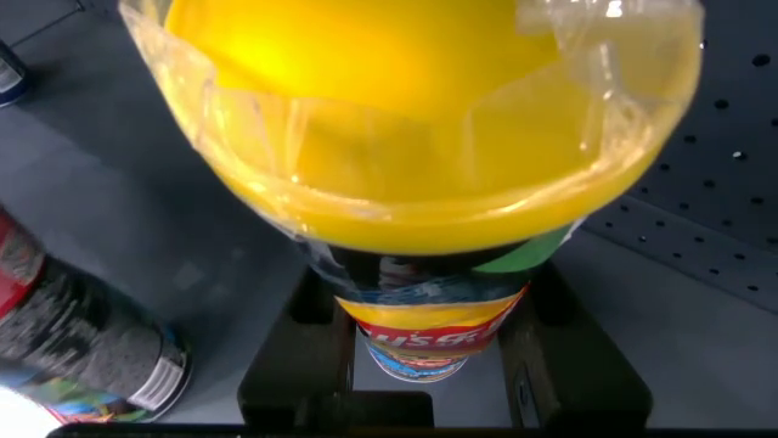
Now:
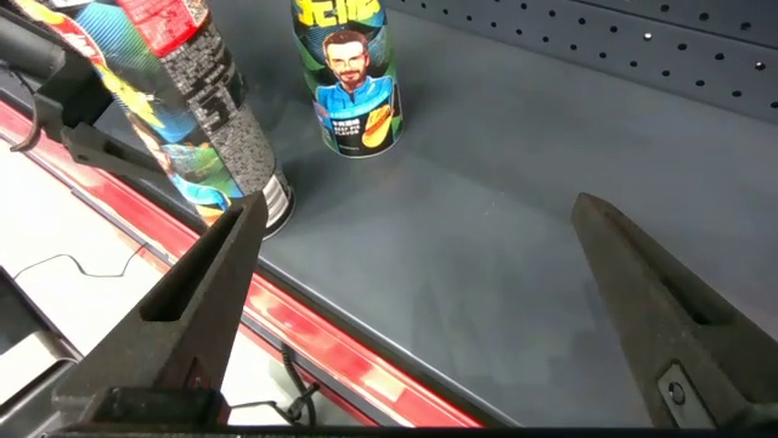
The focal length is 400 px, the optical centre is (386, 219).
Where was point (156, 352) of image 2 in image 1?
on the gripper
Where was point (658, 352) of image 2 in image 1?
on the gripper
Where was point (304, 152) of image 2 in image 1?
[220, 320]
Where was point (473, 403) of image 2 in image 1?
out of view
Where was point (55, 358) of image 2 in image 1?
out of view
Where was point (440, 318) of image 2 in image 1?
out of view
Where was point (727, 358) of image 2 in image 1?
on the gripper
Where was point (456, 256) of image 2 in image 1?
out of view
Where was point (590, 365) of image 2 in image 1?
out of view
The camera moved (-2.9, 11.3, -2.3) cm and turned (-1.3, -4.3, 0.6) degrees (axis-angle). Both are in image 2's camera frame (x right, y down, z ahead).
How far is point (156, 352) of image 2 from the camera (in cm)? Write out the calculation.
Match in image 1: it moves with the camera, so can't triangulate
Estimated depth ~ 6.6 cm
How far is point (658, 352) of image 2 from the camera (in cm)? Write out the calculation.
Match in image 1: it moves with the camera, so can't triangulate
Estimated depth ~ 8.0 cm
